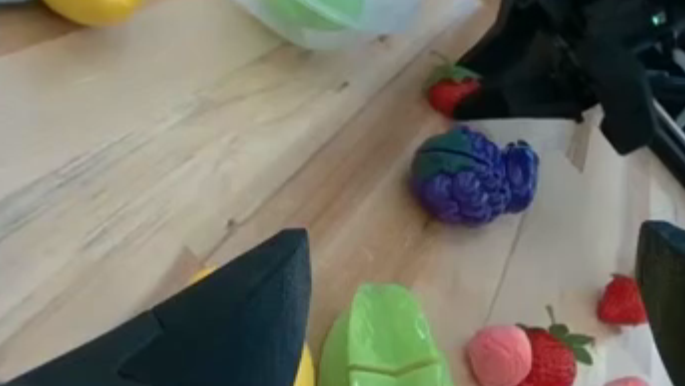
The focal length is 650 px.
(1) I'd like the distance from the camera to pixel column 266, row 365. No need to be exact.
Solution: roughly 9 cm
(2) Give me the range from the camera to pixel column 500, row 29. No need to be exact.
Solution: roughly 42 cm
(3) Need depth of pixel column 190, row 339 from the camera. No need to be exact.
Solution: roughly 7 cm
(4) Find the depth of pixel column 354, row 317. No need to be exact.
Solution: roughly 24 cm
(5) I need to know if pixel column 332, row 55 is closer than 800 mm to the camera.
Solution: yes
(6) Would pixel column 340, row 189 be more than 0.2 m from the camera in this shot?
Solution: yes
